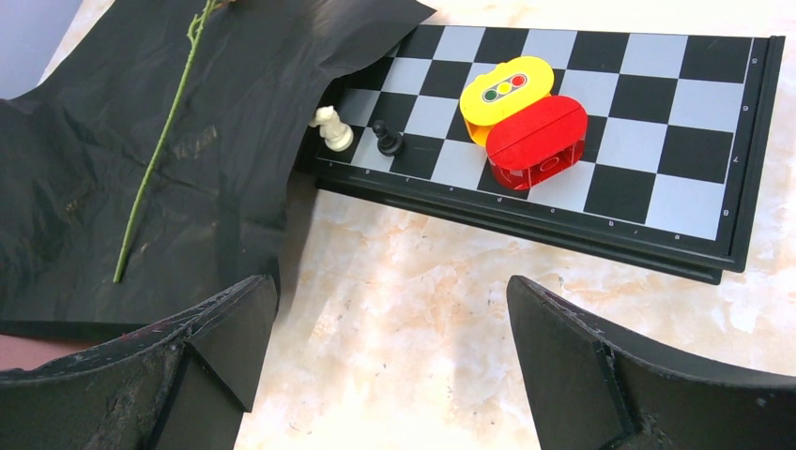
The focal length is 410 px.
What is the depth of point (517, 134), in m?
0.26
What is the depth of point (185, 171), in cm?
44.4
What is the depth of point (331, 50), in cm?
31.7
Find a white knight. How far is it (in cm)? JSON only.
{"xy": [335, 131], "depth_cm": 32.4}
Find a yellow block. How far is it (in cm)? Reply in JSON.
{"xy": [507, 89], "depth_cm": 26.8}
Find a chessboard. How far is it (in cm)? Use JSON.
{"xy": [648, 206], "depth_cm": 24.8}
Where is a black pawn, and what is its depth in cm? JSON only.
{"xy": [390, 140], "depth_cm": 31.4}
